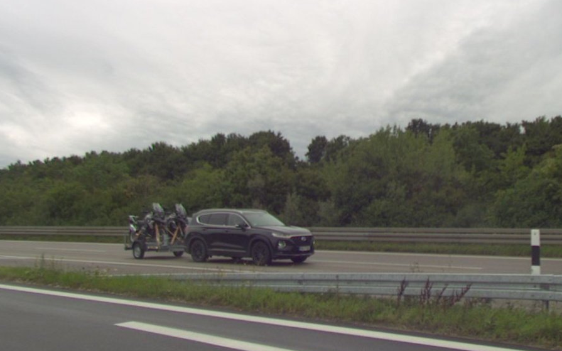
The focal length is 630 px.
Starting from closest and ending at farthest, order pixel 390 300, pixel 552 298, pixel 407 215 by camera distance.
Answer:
pixel 552 298 < pixel 390 300 < pixel 407 215

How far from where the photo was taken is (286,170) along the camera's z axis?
35.6 metres

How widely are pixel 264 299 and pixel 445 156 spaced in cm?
2299

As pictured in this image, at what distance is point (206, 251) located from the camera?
19961 mm

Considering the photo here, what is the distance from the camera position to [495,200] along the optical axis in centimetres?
2923

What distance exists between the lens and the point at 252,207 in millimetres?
33917

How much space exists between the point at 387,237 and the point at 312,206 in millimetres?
7359

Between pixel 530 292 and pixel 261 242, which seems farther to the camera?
pixel 261 242

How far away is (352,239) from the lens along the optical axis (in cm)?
2561

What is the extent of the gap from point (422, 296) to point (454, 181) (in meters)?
22.5

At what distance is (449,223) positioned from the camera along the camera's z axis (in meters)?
26.1

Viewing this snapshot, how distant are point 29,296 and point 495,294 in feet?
29.8

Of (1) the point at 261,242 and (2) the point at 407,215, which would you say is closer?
(1) the point at 261,242

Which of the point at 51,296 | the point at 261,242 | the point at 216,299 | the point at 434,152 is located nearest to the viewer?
the point at 216,299

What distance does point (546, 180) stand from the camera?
23077mm

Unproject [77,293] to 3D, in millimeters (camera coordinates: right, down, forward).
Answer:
(-4092, 2332, 12955)

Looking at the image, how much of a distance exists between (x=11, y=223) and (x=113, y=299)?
43379mm

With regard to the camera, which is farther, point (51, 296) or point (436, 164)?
point (436, 164)

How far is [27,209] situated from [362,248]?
35535mm

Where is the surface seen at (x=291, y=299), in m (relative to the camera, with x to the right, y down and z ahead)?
(0.18, 1.84, 9.50)

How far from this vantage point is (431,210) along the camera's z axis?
26.8 meters

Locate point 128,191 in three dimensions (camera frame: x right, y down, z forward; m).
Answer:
(-10.57, 1.14, 44.71)

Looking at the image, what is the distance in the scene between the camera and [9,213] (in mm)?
51270
